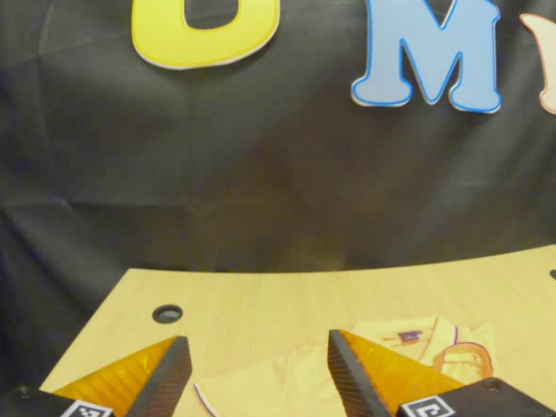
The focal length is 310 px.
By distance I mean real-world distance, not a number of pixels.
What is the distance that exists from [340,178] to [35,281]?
0.858 m

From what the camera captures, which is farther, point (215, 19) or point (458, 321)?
point (215, 19)

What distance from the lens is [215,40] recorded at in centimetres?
45.7

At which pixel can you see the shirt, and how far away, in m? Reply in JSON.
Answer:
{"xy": [293, 412], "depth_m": 0.271}

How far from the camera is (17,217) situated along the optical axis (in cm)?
54.7

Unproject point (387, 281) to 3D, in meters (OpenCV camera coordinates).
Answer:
(0.220, 0.166, 0.550)

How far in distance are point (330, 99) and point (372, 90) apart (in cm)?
8.2

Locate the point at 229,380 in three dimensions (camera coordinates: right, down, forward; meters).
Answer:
(-0.058, 0.253, 0.318)

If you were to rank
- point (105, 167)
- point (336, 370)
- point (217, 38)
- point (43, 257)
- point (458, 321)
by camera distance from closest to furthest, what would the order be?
point (336, 370)
point (458, 321)
point (217, 38)
point (105, 167)
point (43, 257)

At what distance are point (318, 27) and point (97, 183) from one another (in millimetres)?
559

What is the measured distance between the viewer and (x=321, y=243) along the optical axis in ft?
1.905

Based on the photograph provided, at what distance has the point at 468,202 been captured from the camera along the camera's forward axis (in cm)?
55.4

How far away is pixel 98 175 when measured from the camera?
0.524 m

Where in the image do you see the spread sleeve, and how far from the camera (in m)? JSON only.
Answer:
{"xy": [232, 408], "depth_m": 0.274}

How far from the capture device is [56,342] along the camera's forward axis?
0.687 m

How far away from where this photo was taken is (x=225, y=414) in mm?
264

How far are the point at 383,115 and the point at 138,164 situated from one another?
1.549 feet

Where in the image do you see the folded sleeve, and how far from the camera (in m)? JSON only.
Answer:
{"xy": [464, 361], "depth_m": 0.301}

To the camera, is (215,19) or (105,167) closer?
(215,19)

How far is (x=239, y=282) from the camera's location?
0.555 meters
